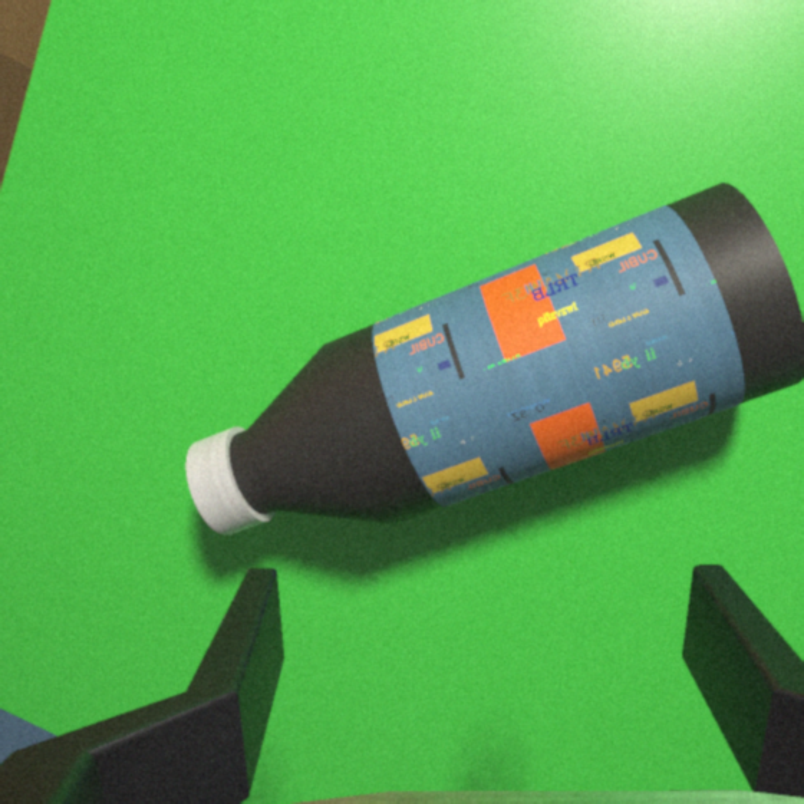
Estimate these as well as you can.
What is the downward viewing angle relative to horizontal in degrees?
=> 78
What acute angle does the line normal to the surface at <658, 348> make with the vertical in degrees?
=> 8
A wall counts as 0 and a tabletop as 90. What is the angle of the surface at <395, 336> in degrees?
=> 39
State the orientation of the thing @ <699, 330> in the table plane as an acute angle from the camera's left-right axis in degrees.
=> 22
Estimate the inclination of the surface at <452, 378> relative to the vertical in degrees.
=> 75
